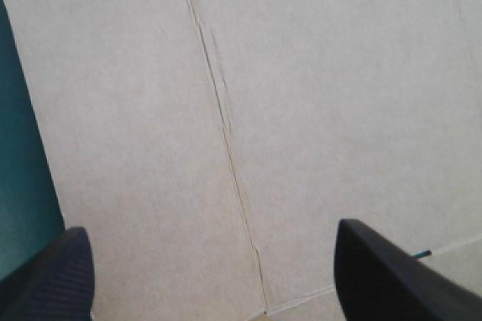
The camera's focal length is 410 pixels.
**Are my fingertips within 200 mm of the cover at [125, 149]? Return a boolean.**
True

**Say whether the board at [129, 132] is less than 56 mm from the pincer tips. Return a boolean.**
False

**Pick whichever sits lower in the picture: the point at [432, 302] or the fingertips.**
The point at [432, 302]

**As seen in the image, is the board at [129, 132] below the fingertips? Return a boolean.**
False

